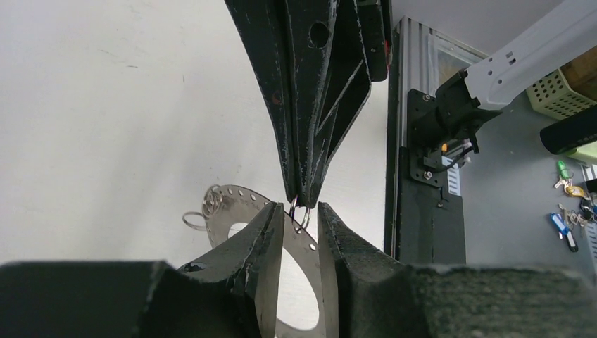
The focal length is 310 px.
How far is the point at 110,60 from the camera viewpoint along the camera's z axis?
1.383 ft

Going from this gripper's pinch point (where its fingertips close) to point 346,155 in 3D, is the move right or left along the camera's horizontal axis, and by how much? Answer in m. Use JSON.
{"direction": "right", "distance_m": 0.073}

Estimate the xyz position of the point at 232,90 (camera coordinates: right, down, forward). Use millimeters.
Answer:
(-109, -125, 471)

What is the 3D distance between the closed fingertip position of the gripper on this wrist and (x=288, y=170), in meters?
0.02

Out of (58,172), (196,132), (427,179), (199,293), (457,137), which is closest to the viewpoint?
(199,293)

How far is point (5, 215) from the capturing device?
32.0cm

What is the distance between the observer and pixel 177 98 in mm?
435

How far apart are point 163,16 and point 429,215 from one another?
53.9 cm

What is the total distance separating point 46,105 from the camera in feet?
1.22

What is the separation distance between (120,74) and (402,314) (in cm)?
49.2

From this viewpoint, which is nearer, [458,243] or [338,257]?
[338,257]

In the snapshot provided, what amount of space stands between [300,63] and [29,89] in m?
0.42

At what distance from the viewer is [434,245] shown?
49.5 centimetres

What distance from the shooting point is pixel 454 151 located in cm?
58.3

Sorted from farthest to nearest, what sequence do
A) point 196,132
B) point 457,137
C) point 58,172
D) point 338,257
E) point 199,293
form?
point 457,137 > point 196,132 > point 58,172 > point 338,257 > point 199,293

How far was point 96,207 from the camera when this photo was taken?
1.153ft

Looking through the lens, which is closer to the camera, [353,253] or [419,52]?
[353,253]

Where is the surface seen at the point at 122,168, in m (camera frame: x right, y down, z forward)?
(-0.224, -0.004, 0.377)

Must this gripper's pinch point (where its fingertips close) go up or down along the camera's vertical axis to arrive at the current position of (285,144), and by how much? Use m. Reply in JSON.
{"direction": "up", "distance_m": 0.031}

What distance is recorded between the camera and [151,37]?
0.46m

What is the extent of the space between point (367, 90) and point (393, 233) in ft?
1.19

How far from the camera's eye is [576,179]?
69.7 cm

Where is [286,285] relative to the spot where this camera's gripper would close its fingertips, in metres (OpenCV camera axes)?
(-0.019, 0.128, 0.244)

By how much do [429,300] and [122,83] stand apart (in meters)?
0.48

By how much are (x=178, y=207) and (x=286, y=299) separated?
0.18 m

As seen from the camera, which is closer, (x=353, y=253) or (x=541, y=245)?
(x=353, y=253)

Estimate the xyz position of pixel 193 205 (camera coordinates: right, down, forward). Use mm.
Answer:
(-139, 44, 390)
